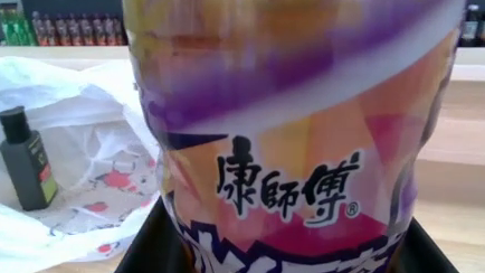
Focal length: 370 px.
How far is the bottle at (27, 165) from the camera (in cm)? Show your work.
Actual span ≈ 13.2 cm
Edge pixels: (8, 109), (42, 209)
Span in the image = √((42 - 8)² + (209 - 109)²) = 106 px
Depth = focal length · actual span / span in the image = 370 · 13.2 / 106 = 46.1 cm
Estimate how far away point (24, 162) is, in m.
0.448
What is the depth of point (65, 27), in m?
2.000
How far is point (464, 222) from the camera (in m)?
0.428
